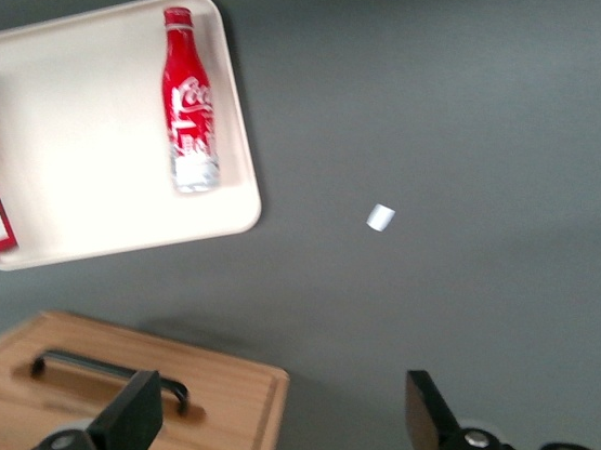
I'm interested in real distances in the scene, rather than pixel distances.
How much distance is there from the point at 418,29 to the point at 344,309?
0.337 m

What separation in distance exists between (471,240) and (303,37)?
30.6 cm

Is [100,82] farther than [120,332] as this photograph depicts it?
No

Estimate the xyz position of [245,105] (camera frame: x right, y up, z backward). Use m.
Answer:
(-0.064, 0.139, -0.487)

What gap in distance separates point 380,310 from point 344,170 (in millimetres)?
184

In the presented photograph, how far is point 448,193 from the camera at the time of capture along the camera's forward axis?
0.488 metres

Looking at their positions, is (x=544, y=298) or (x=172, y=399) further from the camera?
(x=544, y=298)

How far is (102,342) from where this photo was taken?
0.518 metres

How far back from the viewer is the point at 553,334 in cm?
51.5

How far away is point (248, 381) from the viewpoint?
0.516m

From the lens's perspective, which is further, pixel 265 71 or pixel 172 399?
pixel 265 71

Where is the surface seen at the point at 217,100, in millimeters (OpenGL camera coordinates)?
(-97, 145, -488)

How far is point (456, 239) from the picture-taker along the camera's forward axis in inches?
19.64

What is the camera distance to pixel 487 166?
18.79 inches

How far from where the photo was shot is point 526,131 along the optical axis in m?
0.466

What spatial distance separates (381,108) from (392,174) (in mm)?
76

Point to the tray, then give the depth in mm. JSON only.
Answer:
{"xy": [85, 149], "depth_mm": 516}

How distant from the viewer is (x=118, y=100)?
499 millimetres
